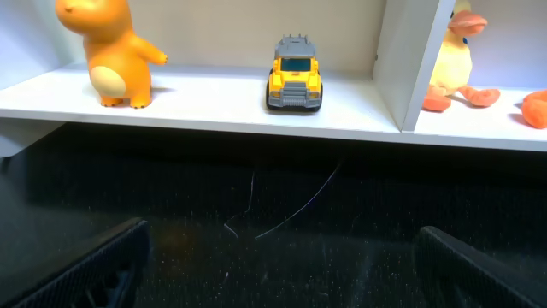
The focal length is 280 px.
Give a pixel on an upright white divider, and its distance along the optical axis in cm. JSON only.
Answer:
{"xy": [410, 60], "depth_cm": 27.2}

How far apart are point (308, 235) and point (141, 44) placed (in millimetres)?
279

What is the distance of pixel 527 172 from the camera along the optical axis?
37.2cm

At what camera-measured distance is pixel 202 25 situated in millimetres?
435

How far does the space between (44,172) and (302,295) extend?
381mm

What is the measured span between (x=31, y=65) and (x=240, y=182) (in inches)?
15.09

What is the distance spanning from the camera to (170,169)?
38.2cm

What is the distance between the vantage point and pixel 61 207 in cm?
32.3

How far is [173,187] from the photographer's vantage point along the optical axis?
0.35m

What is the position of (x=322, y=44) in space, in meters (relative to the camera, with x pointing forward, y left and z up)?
(0.424, -0.085, 0.170)

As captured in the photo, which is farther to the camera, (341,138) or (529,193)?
(529,193)

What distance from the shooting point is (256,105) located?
33.6 centimetres

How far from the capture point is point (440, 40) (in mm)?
232

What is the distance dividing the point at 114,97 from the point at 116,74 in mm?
36

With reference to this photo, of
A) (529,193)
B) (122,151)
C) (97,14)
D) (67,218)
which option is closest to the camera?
(97,14)

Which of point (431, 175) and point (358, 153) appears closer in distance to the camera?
point (431, 175)

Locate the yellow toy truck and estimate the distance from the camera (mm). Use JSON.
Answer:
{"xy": [295, 73], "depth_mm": 292}

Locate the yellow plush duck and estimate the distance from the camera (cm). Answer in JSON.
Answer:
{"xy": [457, 60], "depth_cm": 31.9}

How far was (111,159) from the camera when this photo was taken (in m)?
0.41

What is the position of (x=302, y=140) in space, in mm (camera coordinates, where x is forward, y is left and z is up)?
(440, -55, 22)
